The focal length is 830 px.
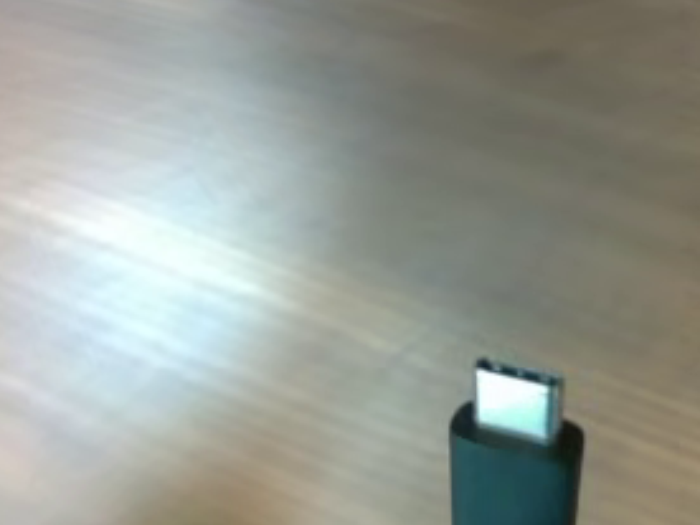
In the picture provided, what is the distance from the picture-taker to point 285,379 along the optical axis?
291 mm

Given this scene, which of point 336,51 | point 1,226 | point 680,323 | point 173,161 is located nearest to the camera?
point 680,323

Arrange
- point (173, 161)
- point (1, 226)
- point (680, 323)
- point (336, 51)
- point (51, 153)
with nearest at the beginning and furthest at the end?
point (680, 323)
point (336, 51)
point (173, 161)
point (51, 153)
point (1, 226)

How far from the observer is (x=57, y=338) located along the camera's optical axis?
1.104 ft

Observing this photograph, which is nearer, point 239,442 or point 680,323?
point 680,323

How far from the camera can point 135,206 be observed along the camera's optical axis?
0.294 m

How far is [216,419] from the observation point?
1.029 feet

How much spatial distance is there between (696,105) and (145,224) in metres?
0.183

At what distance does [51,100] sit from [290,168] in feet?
0.286

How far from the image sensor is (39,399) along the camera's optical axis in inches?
13.96

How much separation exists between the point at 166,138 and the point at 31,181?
62 millimetres

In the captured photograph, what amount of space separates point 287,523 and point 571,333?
0.146 meters

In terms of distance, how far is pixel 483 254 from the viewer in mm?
239

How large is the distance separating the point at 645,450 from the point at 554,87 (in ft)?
0.364

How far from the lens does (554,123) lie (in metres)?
0.215

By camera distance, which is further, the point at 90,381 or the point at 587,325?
the point at 90,381

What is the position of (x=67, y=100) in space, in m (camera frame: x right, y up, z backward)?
(-0.088, 0.051, -0.290)

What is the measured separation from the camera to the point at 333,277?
0.266 m

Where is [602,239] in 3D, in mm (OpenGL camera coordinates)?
(70, 7, -220)

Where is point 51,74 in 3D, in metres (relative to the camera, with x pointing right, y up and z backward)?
(-0.092, 0.059, -0.289)

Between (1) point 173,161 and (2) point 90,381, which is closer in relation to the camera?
(1) point 173,161

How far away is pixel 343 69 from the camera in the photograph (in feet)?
0.786

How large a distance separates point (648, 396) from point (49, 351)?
0.229 metres
